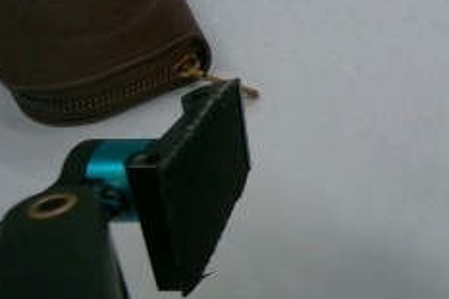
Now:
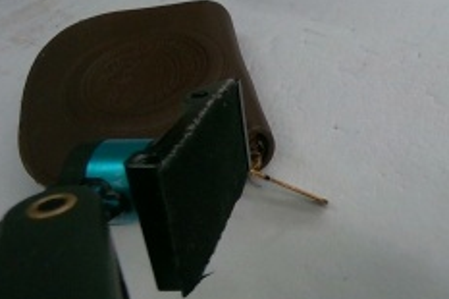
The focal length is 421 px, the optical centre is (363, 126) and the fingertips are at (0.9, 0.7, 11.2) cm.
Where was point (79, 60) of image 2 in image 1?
out of view
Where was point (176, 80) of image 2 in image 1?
[121, 3]
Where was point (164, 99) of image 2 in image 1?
[111, 18]
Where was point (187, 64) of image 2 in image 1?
out of view
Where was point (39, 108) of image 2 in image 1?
out of view
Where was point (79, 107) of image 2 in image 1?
[34, 29]
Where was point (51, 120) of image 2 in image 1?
[9, 40]
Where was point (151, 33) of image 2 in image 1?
out of view
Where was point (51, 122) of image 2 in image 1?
[9, 41]
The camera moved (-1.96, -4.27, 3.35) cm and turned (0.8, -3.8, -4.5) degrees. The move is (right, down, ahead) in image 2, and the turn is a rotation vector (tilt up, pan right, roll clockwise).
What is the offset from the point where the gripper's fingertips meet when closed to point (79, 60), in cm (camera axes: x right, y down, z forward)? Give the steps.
Match in image 1: out of view, so can't triangulate
Depth ≈ 17.2 cm
Right of the camera = (x − centre x) × depth ÷ focal length = (79 − 363) × 17.2 ÷ 421 = -11.6 cm
Down from the camera = (y − centre y) × depth ÷ focal length = (60 − 126) × 17.2 ÷ 421 = -2.7 cm
Offset = (right, down, depth) − fingertips = (-11.6, -2.7, 17.2) − (0.9, 0.7, 11.2) = (-12.5, -3.4, 6.0) cm
Between the fingers? no
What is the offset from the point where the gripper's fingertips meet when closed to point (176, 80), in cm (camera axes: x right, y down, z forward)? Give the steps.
Match in image 1: (121, 3)
Lens distortion: small
Without the rotation = (121, 3) rotated by (-0.8, 3.8, 4.5) degrees = (167, -3)
Parallax in y = -3 − 80 = -83 px
Pixels from centre = -3 − 126 = -129 px
Depth = (focal length × move down − pixels from centre × move ahead) ÷ parallax = (421 × (-4.27) − (-129) × 3.35) ÷ (-83) = (-1797.67 − (-432.15)) ÷ (-83) = -1365.52 ÷ (-83) = 16.5 cm
Right of the camera = (x − centre x) × depth ÷ focal length = (176 − 363) × 16.5 ÷ 421 = -7.3 cm
Down from the camera = (y − centre y) × depth ÷ focal length = (80 − 126) × 16.5 ÷ 421 = -1.8 cm
Offset = (right, down, depth) − fingertips = (-7.3, -1.8, 16.5) − (0.9, 0.7, 11.2) = (-8.2, -2.5, 5.3) cm
Between the fingers? no
